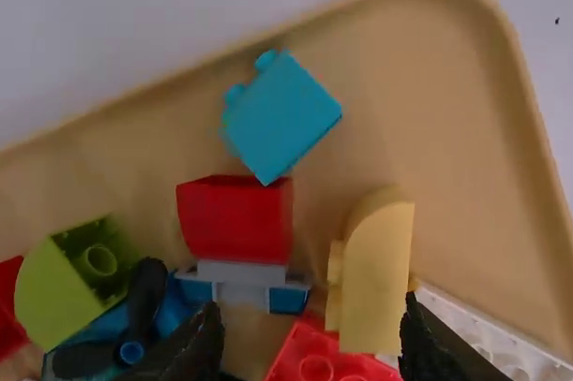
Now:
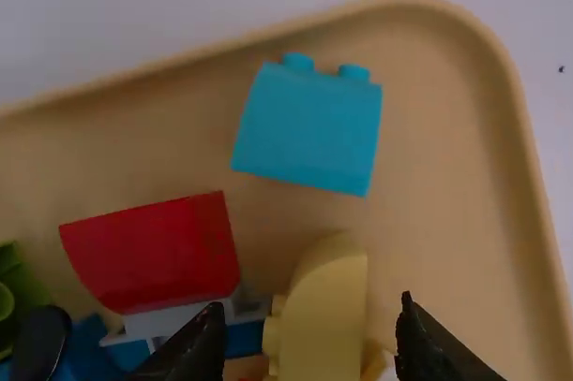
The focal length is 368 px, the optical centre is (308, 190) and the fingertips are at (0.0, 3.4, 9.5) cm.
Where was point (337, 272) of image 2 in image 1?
[385, 218]
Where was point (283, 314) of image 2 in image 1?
[344, 254]
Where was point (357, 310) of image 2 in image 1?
[405, 250]
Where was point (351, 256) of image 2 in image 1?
[397, 203]
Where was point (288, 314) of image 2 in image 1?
[347, 254]
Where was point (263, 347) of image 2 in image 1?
[329, 279]
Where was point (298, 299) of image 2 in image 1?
[355, 242]
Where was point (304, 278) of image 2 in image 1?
[358, 226]
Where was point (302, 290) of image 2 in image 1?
[357, 235]
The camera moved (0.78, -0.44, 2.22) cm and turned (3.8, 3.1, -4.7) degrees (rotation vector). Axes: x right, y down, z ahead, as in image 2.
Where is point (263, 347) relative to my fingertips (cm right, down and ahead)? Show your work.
Same point in image 1: (329, 279)
Lens distortion: small
Corrected for the turn = (329, 279) rotated by (-3.8, -3.1, 4.7) degrees = (301, 306)
Shift in y = 306 - 347 = -41 px
Pixels from centre = 306 - 190 = 116 px
Depth = (focal length * move down - pixels from centre * move ahead) / shift = (368 * (-0.44) - 116 * 2.22) / (-41) = (-161.92 - 257.52) / (-41) = -419.44 / (-41) = 10.2 cm
Right of the camera = (x - centre x) * depth / focal length = (263 - 308) * 10.2 / 368 = -1.2 cm
Down from the camera = (y - centre y) * depth / focal length = (347 - 190) * 10.2 / 368 = 4.4 cm
From the fingertips = (right, down, depth) - fingertips = (-1.2, 4.4, 10.2) - (0.0, 3.4, 9.5) = (-1.2, 1.0, 0.7) cm
Between the fingers? maybe
